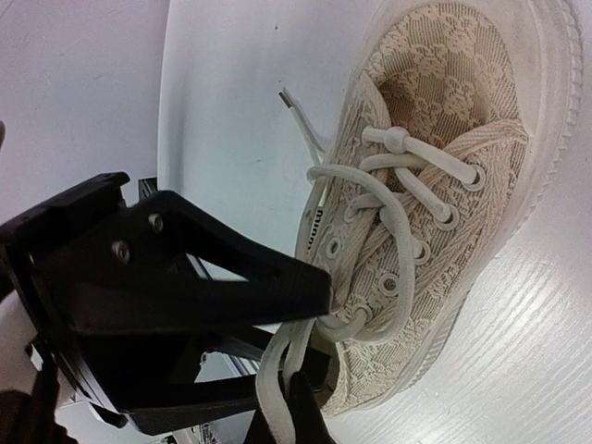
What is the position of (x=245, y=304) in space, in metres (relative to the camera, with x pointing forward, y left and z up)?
(0.084, 0.012, -0.022)

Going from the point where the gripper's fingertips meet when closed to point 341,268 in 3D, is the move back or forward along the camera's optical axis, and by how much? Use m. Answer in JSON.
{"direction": "forward", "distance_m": 0.025}

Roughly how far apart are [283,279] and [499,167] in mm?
76

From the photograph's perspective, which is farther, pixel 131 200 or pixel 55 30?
pixel 131 200

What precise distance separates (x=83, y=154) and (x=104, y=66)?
0.168 m

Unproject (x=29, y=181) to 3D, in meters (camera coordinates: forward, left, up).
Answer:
(0.457, 0.487, 0.077)

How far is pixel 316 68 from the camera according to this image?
0.667 ft

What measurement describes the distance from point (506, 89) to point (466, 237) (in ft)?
0.164

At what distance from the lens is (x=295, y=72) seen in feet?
0.726

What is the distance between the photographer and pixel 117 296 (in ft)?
0.248

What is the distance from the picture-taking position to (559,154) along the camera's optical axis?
98 millimetres

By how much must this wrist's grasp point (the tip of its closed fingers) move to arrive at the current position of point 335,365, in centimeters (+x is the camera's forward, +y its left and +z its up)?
(3.2, -1.7, -1.0)

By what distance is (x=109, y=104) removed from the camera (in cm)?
48.0

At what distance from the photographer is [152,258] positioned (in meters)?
0.104

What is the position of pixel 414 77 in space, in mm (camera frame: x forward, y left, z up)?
(112, -50, 58)

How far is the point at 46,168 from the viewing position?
0.468 m

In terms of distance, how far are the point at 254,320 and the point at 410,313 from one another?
0.195 ft

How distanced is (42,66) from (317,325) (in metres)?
0.566

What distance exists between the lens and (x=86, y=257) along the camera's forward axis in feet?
0.255

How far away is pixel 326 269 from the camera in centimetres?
12.3

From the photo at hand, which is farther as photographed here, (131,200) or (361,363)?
(131,200)

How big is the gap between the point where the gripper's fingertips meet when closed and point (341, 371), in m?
0.039

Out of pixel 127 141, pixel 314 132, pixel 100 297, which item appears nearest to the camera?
pixel 100 297

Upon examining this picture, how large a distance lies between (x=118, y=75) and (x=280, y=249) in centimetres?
43.8

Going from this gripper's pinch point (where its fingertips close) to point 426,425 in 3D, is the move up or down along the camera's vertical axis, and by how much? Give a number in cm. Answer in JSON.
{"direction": "down", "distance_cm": 9.1}

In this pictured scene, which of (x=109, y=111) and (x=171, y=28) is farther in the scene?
(x=109, y=111)

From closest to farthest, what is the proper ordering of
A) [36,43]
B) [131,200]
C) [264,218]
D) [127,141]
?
1. [264,218]
2. [36,43]
3. [127,141]
4. [131,200]
